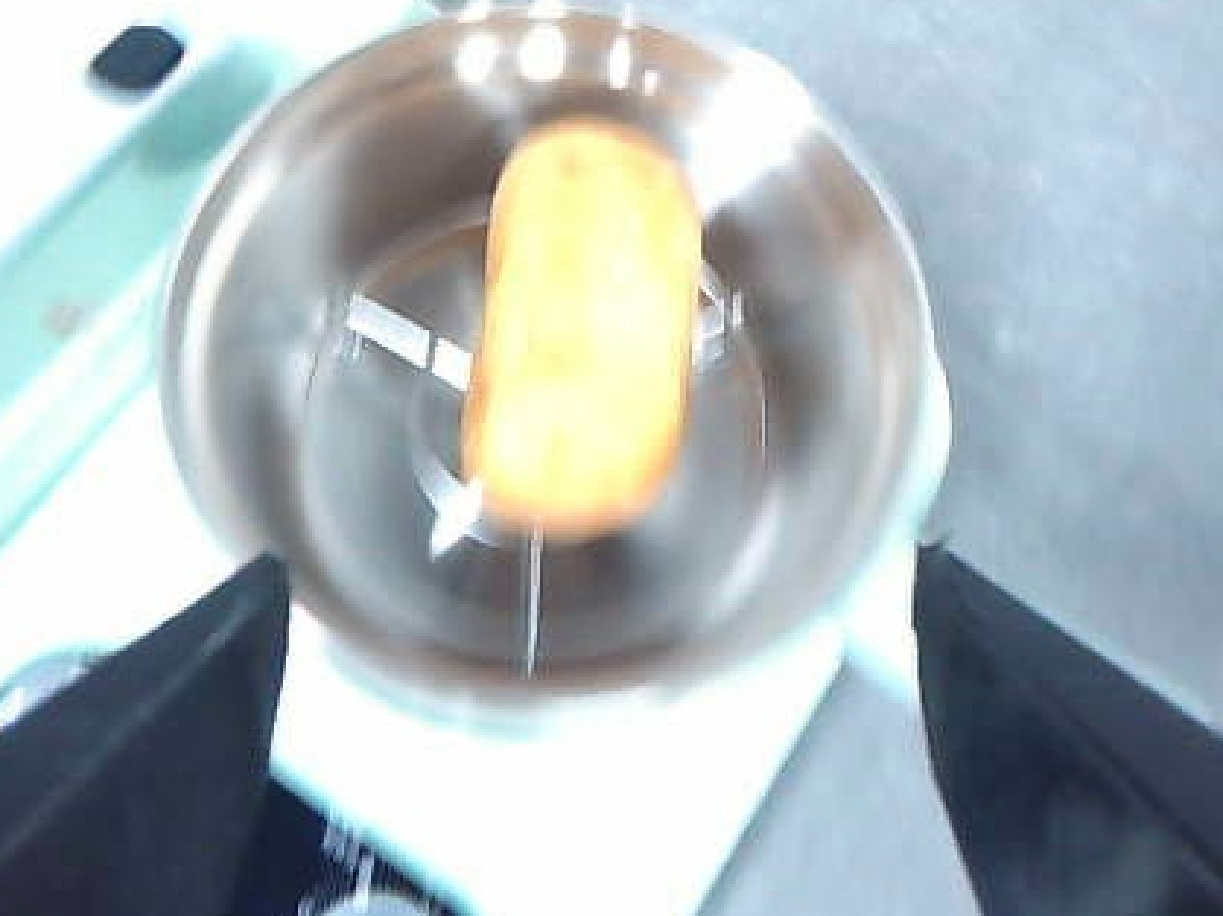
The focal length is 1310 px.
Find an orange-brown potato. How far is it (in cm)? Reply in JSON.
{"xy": [570, 436], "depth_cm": 26.2}
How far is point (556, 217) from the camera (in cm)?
27.9
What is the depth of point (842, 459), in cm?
27.2
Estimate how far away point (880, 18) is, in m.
0.469
